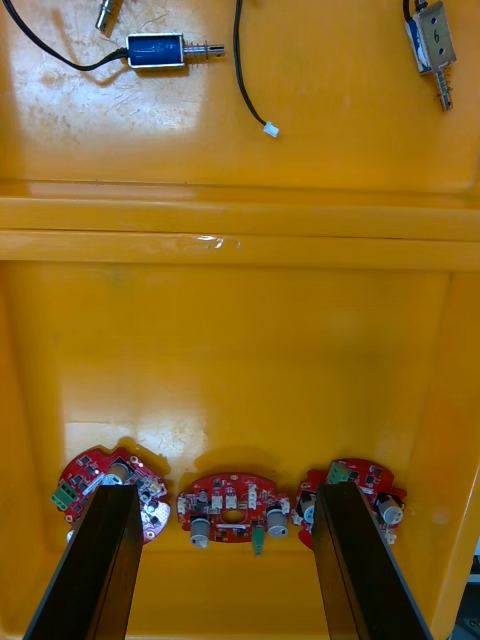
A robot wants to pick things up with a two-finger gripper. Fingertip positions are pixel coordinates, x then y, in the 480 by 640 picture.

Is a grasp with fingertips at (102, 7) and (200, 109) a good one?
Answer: No

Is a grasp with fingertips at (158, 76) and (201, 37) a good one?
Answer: No

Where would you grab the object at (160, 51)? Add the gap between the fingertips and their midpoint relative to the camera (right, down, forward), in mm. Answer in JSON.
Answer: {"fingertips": [[177, 16], [181, 93]], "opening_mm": 37, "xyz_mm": [-28, -141, 216]}

